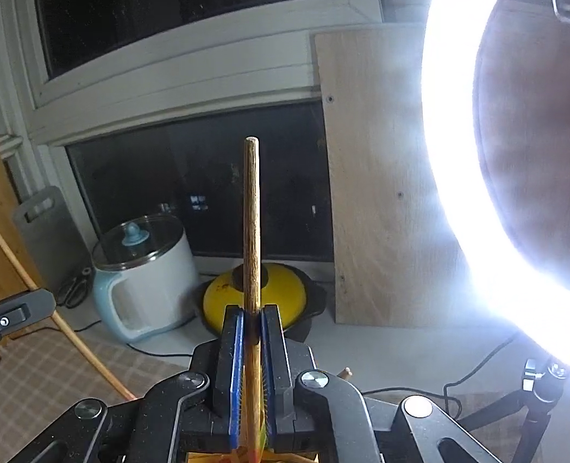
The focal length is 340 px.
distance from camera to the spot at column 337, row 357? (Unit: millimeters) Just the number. 439
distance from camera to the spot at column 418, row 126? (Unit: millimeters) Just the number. 356
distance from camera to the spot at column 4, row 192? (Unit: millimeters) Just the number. 500
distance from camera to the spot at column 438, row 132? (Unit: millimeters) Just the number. 170
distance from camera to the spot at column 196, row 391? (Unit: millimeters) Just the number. 73
